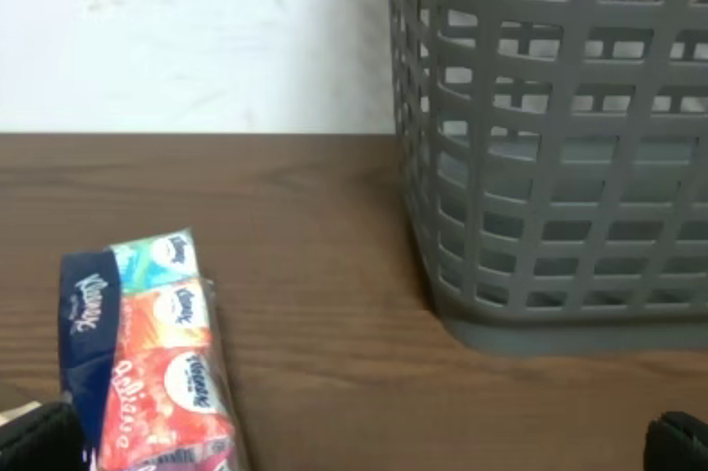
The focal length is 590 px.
Prompt: Which way should the gripper move sideways to back away from the tissue pack @ (156, 403), left or right, from the camera's view?
Response: right

Prompt: Left or right: which direction should I push the tissue pack @ (156, 403) to close its gap with the photo's centre line?
Response: right

